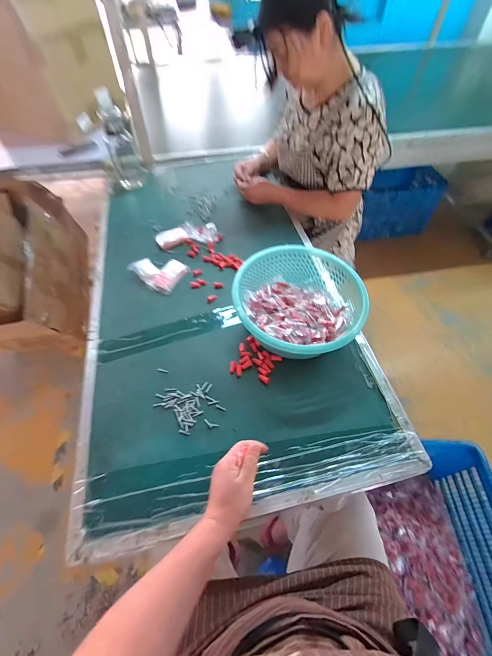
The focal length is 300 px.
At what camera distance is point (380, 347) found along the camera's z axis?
5.394ft

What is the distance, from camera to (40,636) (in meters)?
0.943

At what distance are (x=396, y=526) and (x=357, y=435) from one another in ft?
2.283

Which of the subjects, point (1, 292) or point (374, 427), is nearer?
point (374, 427)

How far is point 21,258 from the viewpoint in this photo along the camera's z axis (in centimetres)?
128.3

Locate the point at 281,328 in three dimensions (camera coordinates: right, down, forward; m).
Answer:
(0.070, 0.002, 0.606)

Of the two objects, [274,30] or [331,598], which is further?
[274,30]

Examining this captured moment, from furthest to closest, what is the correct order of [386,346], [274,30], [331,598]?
1. [386,346]
2. [274,30]
3. [331,598]

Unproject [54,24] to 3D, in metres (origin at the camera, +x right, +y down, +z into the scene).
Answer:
(-0.680, -1.079, 1.079)

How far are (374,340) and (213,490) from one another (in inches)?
57.73

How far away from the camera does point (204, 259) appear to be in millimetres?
842

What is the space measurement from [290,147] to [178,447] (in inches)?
36.28

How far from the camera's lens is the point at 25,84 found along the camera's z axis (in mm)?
1230

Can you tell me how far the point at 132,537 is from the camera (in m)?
0.467

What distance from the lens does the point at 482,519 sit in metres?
0.937

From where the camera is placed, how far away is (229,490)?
1.372ft

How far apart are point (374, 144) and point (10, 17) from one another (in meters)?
1.291

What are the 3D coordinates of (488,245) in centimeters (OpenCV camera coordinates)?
(158.1, -54.1, 198.2)

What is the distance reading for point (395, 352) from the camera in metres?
1.605

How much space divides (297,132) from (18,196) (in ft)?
3.792

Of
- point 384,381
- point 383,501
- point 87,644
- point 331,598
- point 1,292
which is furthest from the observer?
point 1,292

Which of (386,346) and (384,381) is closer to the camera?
(384,381)

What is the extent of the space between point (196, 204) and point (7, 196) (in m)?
0.891
